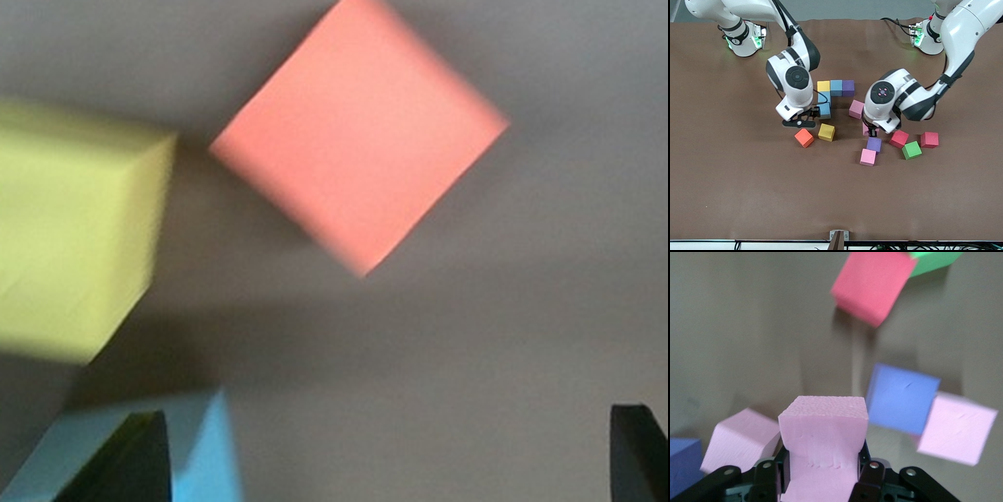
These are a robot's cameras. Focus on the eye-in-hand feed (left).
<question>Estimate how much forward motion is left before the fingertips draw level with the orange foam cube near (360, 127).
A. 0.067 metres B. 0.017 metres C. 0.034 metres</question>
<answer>A</answer>
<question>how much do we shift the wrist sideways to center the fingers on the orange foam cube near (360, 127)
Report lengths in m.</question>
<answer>left 0.012 metres</answer>
